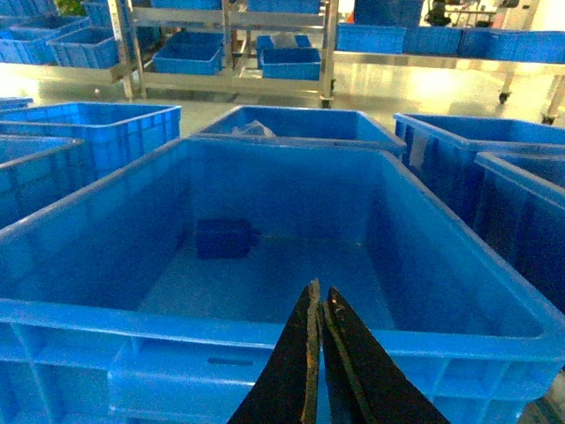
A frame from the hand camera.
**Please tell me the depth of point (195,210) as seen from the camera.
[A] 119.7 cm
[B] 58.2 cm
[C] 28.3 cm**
B

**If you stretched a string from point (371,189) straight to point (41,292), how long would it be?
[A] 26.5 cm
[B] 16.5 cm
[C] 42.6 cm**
C

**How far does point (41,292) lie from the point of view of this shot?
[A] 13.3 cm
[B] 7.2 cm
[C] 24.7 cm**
C

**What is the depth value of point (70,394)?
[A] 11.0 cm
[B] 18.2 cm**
B

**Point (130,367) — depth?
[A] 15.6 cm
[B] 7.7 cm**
A

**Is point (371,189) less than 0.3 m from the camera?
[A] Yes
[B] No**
B

